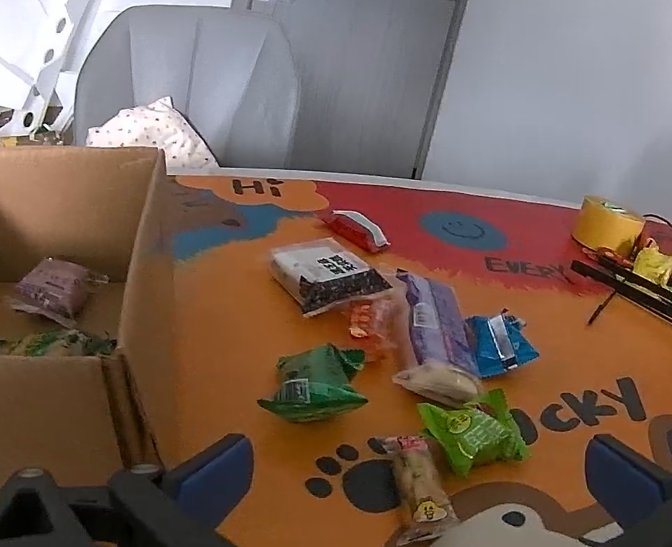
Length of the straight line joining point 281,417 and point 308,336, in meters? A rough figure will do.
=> 0.08
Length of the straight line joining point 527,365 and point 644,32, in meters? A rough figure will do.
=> 0.99
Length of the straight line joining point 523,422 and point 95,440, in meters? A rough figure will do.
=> 0.24
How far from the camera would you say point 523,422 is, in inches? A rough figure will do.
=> 11
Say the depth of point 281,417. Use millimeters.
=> 267
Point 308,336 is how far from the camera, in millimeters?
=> 334
